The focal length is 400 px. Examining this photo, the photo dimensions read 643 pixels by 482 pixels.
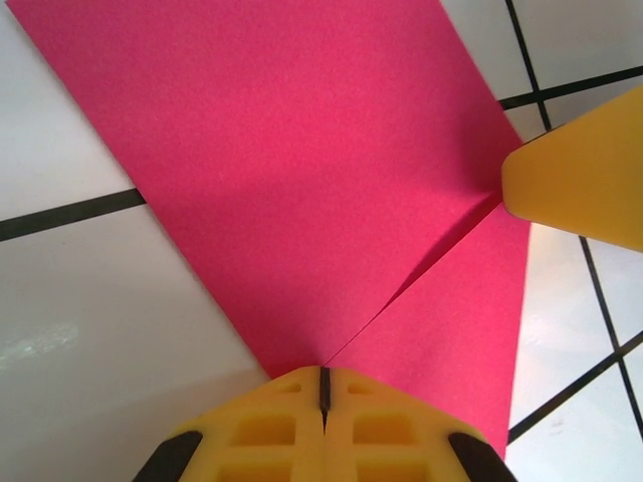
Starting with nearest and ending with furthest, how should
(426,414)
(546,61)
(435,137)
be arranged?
(426,414), (435,137), (546,61)

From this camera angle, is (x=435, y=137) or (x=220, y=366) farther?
(x=435, y=137)

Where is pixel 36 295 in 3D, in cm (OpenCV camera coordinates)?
(-5.7, 1.1, 7.9)

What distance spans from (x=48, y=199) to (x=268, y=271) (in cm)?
4.9

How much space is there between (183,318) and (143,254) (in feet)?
0.06

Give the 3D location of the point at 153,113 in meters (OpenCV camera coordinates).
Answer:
(-0.038, -0.030, 0.090)

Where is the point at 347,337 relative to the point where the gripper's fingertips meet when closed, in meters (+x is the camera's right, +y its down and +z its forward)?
(0.006, -0.010, 0.010)

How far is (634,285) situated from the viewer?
155mm

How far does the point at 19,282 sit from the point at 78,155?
0.094 ft

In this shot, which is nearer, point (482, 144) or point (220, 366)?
point (220, 366)

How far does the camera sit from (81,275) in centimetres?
8.2

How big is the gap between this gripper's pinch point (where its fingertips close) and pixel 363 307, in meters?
0.02

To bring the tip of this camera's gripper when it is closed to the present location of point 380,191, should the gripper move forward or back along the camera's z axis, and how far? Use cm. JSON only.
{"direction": "forward", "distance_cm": 1.8}

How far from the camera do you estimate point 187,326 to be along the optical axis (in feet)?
0.29

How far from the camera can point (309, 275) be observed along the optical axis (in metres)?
0.10

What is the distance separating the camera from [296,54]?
105 millimetres

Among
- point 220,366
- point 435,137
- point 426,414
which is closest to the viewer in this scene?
point 426,414

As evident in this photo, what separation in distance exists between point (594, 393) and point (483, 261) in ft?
0.23

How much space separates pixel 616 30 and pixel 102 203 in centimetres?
20.6

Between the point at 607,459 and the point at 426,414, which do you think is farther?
the point at 607,459

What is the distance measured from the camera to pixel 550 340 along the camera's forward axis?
0.439 ft

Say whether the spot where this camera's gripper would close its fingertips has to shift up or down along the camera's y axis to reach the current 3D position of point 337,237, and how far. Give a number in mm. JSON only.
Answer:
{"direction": "up", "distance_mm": 36}

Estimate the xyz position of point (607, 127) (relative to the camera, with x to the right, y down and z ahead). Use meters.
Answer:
(0.054, -0.022, 0.074)

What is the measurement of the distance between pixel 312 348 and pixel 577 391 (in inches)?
3.99

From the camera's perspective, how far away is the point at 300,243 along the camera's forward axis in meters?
0.10

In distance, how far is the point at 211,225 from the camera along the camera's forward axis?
0.306ft

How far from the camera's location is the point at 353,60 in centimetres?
11.2
